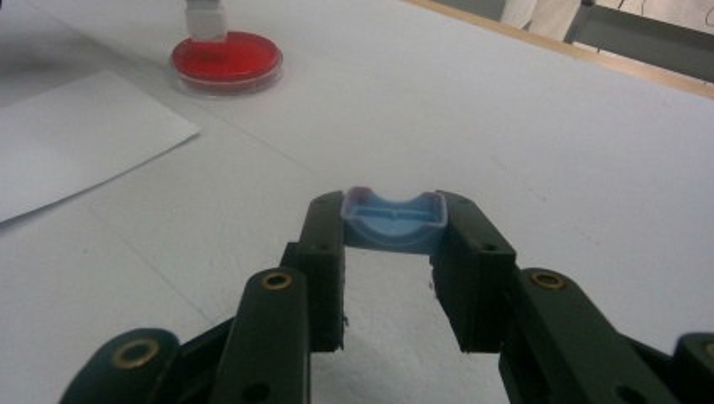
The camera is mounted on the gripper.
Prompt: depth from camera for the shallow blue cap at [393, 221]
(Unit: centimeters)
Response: 8.0 cm.

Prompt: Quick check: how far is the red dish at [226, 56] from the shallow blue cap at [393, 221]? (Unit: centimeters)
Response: 23.9 cm.

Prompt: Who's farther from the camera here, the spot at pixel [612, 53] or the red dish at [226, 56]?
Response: The spot at pixel [612, 53].

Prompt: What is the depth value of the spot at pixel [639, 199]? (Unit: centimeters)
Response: 21.4 cm.

